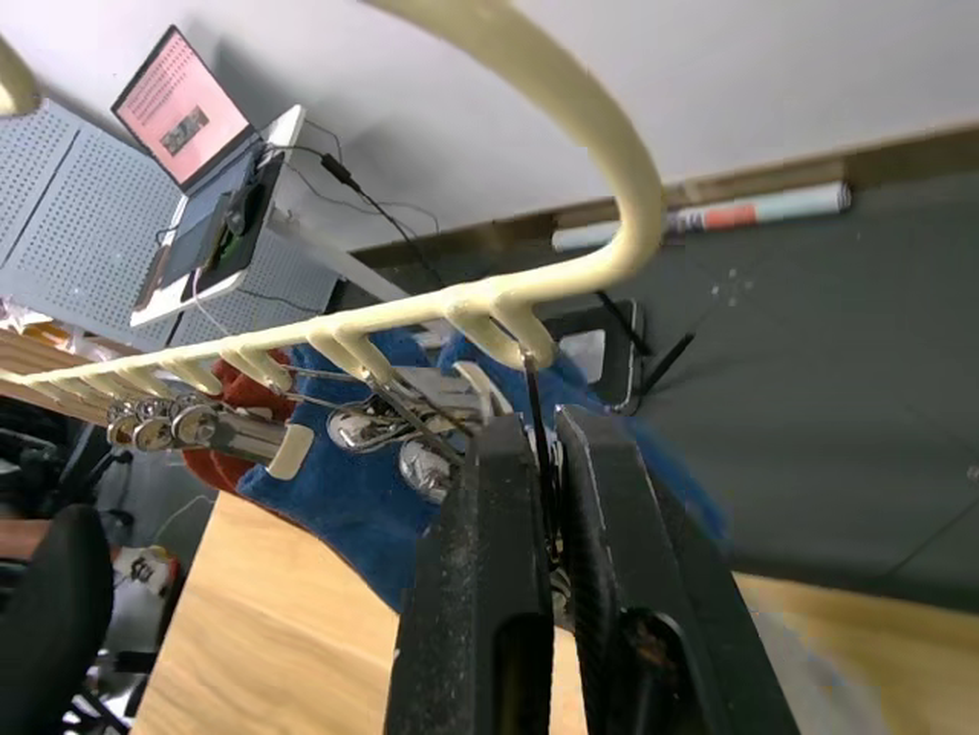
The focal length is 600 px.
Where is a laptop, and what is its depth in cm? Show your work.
Location: (175, 107)
Edge pixels: (181, 34), (211, 283)
Size in pixels = √((211 - 181)² + (283 - 34)²) = 251 px
True size ≈ 46.0 cm
Depth = focal length × true size / size in pixels = 600 × 46.0 / 251 = 110.0 cm
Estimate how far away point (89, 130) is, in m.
1.537
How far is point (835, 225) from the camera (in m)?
1.048
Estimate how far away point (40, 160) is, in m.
1.475
